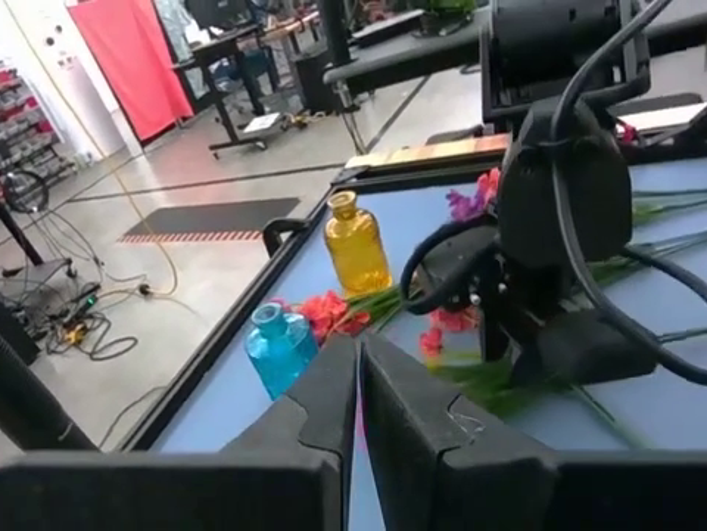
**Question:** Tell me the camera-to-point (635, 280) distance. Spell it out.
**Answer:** forty-eight centimetres

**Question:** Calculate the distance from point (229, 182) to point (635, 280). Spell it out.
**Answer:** three hundred seventy centimetres

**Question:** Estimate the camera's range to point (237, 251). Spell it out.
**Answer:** two hundred seventy-seven centimetres

